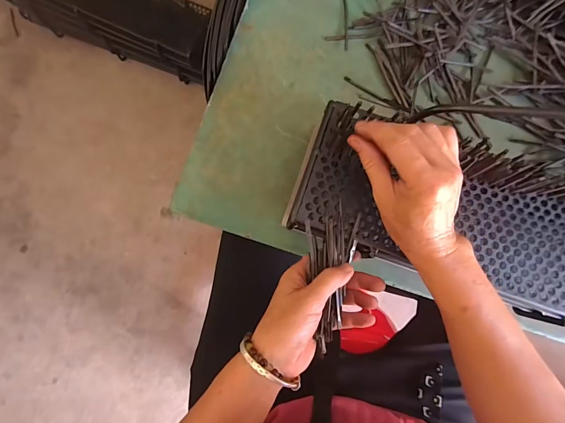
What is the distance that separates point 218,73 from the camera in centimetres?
42.9

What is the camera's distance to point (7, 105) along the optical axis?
1029 mm

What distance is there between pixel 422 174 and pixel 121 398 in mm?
1074

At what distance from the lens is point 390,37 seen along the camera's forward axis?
0.441 m

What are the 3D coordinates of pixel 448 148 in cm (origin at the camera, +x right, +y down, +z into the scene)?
(13.6, -5.2, 27.1)

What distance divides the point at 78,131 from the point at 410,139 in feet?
3.566

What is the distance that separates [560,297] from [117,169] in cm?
105.8

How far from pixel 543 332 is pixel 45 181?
1.246 metres

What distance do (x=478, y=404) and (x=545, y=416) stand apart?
0.161 feet

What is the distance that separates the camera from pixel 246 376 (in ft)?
0.882

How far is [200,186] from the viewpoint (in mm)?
408

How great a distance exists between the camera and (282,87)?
1.428ft

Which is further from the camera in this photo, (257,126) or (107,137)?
(107,137)

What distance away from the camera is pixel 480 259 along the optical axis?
1.097 feet

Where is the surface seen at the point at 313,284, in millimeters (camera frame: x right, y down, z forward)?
(28, 65, 291)

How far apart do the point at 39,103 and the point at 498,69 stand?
1221mm

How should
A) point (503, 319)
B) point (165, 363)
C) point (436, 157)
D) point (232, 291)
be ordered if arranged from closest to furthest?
point (436, 157)
point (503, 319)
point (232, 291)
point (165, 363)

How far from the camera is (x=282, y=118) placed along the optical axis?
16.83 inches

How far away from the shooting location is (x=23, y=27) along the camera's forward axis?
108.0 centimetres

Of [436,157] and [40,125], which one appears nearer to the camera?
[436,157]

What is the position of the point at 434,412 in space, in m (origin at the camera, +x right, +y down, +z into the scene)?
(0.191, 0.252, 0.413)

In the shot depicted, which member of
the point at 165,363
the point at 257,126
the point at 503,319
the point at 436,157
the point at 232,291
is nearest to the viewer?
the point at 436,157

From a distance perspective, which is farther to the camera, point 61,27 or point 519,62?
point 61,27
